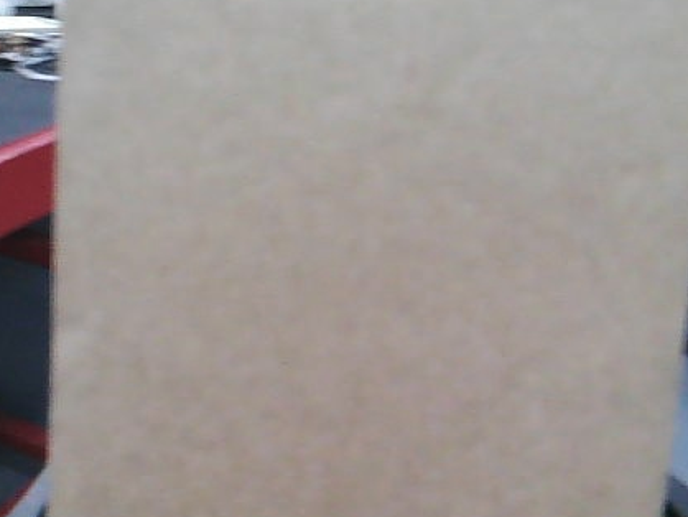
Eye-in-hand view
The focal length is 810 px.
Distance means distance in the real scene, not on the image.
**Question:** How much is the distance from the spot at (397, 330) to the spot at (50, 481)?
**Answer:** 0.033 metres

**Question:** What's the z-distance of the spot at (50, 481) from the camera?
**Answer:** 0.070 metres

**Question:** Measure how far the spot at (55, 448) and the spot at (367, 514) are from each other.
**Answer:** 0.027 metres

